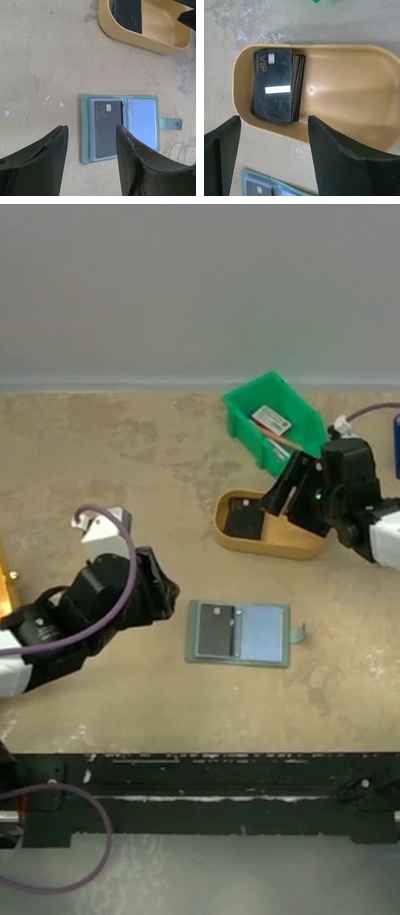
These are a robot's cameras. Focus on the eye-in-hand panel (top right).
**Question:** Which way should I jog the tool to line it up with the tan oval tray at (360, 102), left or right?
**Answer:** Right.

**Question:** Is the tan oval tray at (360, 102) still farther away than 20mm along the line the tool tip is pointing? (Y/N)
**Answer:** Y.

